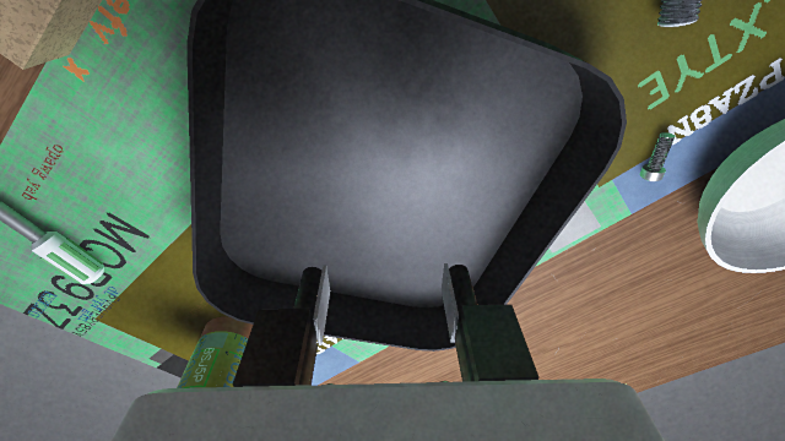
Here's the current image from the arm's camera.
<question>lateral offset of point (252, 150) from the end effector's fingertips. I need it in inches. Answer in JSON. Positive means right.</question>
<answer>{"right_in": -3.1}</answer>
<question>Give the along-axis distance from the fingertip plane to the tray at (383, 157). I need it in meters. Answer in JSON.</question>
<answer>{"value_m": 0.077}</answer>
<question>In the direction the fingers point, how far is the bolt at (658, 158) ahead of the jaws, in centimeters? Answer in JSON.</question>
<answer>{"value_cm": 7.2}</answer>
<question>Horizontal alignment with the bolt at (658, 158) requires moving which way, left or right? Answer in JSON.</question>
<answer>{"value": "right"}</answer>
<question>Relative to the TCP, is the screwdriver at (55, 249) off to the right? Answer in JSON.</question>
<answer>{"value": false}</answer>
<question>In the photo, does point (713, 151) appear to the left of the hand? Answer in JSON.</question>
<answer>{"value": false}</answer>
